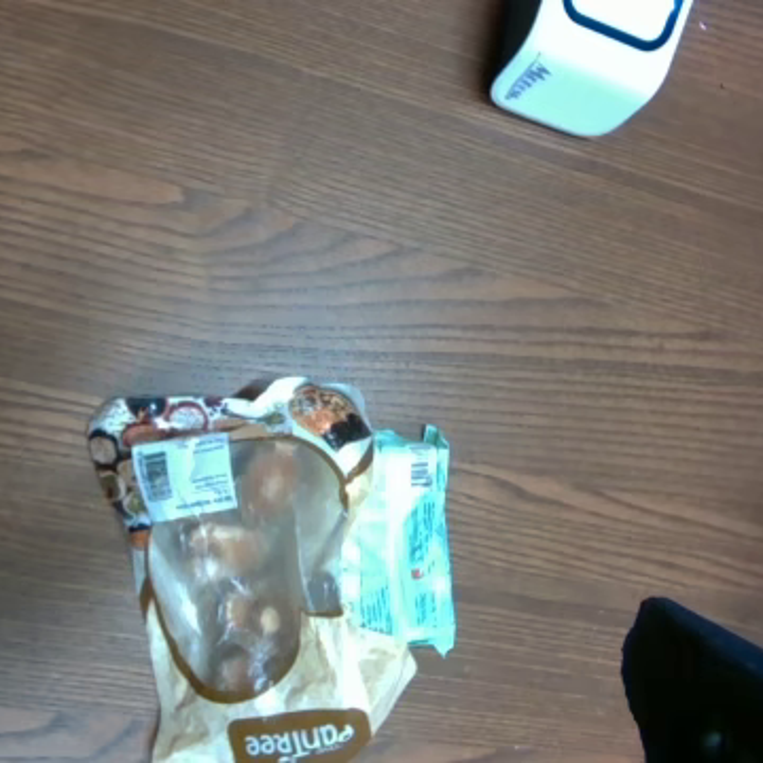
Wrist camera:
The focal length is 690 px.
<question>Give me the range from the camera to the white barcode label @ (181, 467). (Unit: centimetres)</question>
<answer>34.1 centimetres</answer>
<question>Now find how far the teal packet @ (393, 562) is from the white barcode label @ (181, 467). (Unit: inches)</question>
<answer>5.0 inches</answer>
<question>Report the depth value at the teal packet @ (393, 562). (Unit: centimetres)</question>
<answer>37.3 centimetres</answer>
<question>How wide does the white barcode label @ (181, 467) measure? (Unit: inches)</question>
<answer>1.8 inches</answer>
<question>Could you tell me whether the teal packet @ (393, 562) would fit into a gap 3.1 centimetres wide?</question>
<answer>no</answer>
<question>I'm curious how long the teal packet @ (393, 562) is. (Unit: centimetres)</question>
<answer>10.9 centimetres</answer>
